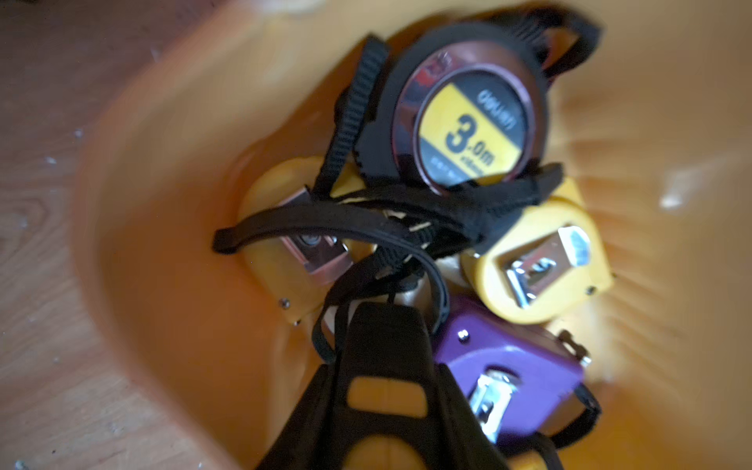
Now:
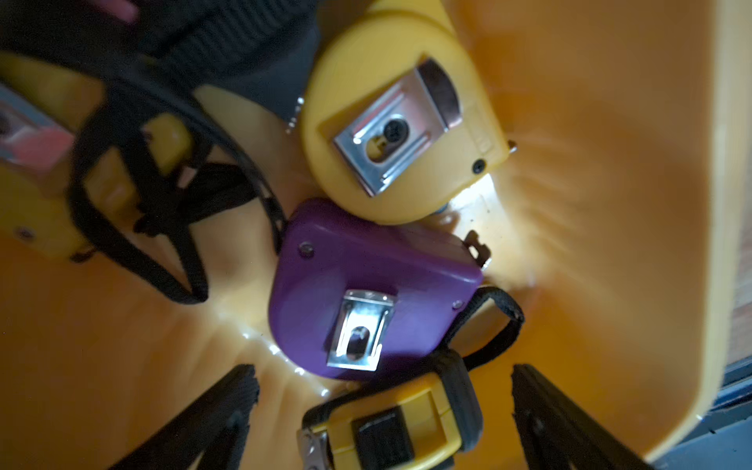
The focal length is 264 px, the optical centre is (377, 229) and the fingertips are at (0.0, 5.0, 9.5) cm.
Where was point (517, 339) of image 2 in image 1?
[594, 428]
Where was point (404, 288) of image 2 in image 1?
[527, 374]
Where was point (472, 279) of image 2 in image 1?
[578, 374]
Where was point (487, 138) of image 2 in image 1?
[599, 273]
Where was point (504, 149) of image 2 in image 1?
[610, 281]
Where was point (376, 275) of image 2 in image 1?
[509, 362]
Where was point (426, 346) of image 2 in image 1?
[533, 424]
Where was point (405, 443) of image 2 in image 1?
out of view
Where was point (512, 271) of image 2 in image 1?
[592, 366]
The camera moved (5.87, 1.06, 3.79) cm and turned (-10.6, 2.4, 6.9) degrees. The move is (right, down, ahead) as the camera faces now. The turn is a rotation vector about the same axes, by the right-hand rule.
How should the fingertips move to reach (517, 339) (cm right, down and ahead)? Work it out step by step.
Match in image 1: (594, 428)
Lens distortion: small
With the camera's turn undone = (594, 428) rotated by (10.6, -2.4, -6.9) degrees = (573, 333)
Parallax in x = 573 - 517 = 56 px
Pixels from centre = 573 - 377 = 196 px
Depth = (focal length · move right - pixels from centre · move ahead) / parallax = (264 · 5.87 - 196 · 3.79) / 56 = (1549.68 - 742.84) / 56 = 806.84 / 56 = 14.4 cm
Right of the camera ≈ 7.7 cm
Down from the camera ≈ 5.6 cm
Offset = (right, down, depth) - fingertips = (7.7, 5.6, 14.4) - (0.0, 5.0, 9.5) = (7.7, 0.6, 4.9) cm
Would the fingertips close on that exact spot? no
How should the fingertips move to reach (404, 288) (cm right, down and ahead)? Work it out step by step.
Match in image 1: (527, 374)
Lens distortion: small
With the camera's turn undone = (527, 374) rotated by (10.6, -2.4, -6.9) degrees = (515, 297)
Parallax in x = 515 - 404 = 111 px
Pixels from centre = 515 - 377 = 138 px
Depth = (focal length · move right - pixels from centre · move ahead) / parallax = (264 · 5.87 - 138 · 3.79) / 111 = (1549.68 - 523.02) / 111 = 1026.66 / 111 = 9.2 cm
Right of the camera ≈ 0.9 cm
Down from the camera ≈ 1.9 cm
Offset = (right, down, depth) - fingertips = (0.9, 1.9, 9.2) - (0.0, 5.0, 9.5) = (0.9, -3.1, -0.3) cm
Would the fingertips close on that exact spot? no
